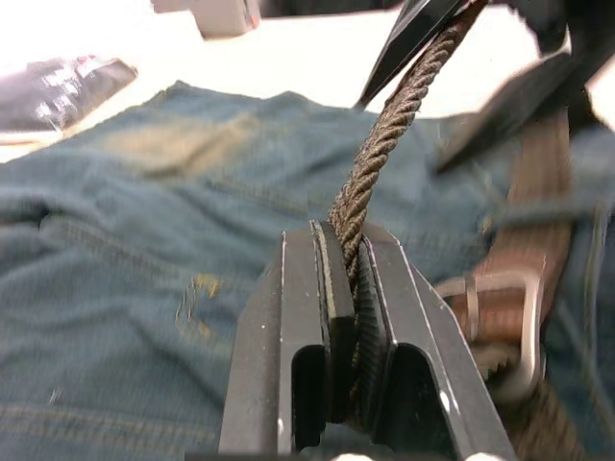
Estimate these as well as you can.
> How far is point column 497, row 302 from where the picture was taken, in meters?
Roughly 0.139 m from the viewpoint.
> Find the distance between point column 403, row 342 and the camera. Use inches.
Depth: 2.3 in.
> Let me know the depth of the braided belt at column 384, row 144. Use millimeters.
Around 83 mm.
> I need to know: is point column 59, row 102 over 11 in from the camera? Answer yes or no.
yes
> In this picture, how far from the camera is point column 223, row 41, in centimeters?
Looks like 69.7 cm.
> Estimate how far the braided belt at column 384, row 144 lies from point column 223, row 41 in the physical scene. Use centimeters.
71.7 cm or so.
